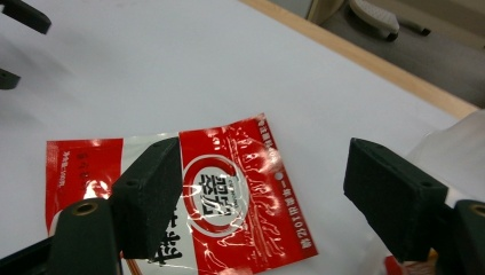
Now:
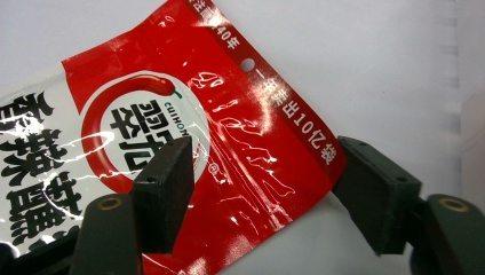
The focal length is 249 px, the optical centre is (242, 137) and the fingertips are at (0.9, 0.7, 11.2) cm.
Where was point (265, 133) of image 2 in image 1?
[275, 216]
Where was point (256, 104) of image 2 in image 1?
[276, 199]
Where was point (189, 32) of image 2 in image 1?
[252, 143]
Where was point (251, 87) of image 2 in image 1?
[276, 188]
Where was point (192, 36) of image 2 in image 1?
[253, 145]
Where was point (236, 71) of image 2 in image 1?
[271, 176]
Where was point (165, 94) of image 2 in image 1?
[230, 174]
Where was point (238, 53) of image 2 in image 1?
[276, 167]
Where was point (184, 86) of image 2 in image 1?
[242, 174]
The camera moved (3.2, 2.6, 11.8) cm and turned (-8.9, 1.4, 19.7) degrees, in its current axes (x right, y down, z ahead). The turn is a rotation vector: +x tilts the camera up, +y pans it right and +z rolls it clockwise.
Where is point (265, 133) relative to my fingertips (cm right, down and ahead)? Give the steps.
Match in image 1: (275, 216)
Lens distortion: small
With the camera's turn undone = (275, 216) rotated by (8.9, -1.4, -19.7) degrees = (285, 162)
Shift in y = 162 − 133 = 29 px
Pixels from centre = 162 − 137 = 25 px
Depth = (focal length × move down − pixels from centre × move ahead) ÷ shift = (249 × 2.6 − 25 × 11.8) ÷ 29 = (647.4 − 295) ÷ 29 = 352.4 ÷ 29 = 12.2 cm
Right of the camera = (x − centre x) × depth ÷ focal length = (265 − 242) × 12.2 ÷ 249 = 1.1 cm
Down from the camera = (y − centre y) × depth ÷ focal length = (133 − 137) × 12.2 ÷ 249 = -0.2 cm
Offset = (right, down, depth) − fingertips = (1.1, -0.2, 12.2) − (0.9, 0.7, 11.2) = (0.2, -0.9, 1.0) cm
Between the fingers? maybe
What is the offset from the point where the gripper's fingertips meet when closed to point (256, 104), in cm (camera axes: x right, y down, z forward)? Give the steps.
Match in image 1: (276, 199)
Lens distortion: small
With the camera's turn undone = (276, 199) rotated by (8.9, -1.4, -19.7) degrees = (281, 146)
Shift in y = 146 − 104 = 42 px
Pixels from centre = 146 − 137 = 9 px
Depth = (focal length × move down − pixels from centre × move ahead) ÷ shift = (249 × 2.6 − 9 × 11.8) ÷ 42 = (647.4 − 106.2) ÷ 42 = 541.2 ÷ 42 = 12.9 cm
Right of the camera = (x − centre x) × depth ÷ focal length = (256 − 242) × 12.9 ÷ 249 = 0.7 cm
Down from the camera = (y − centre y) × depth ÷ focal length = (104 − 137) × 12.9 ÷ 249 = -1.7 cm
Offset = (right, down, depth) − fingertips = (0.7, -1.7, 12.9) − (0.9, 0.7, 11.2) = (-0.2, -2.4, 1.7) cm
Between the fingers? no
